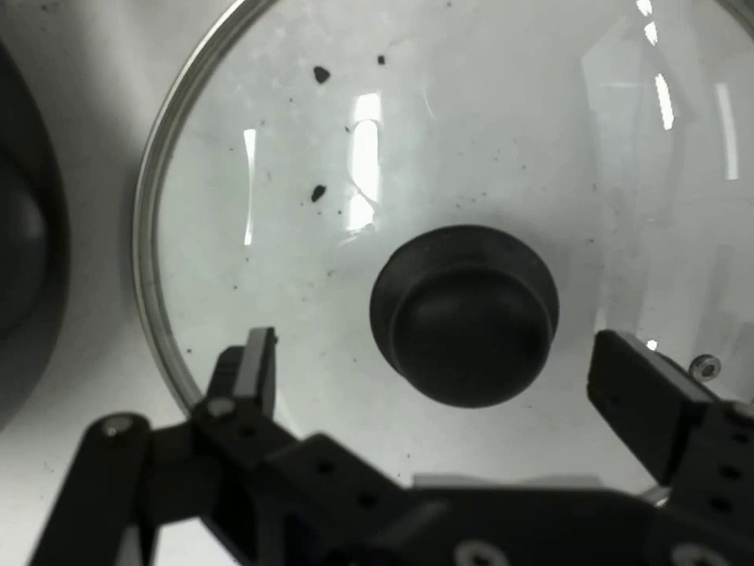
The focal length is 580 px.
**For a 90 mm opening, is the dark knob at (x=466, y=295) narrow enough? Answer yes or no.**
Yes

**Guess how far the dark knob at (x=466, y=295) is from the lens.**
18.3 cm

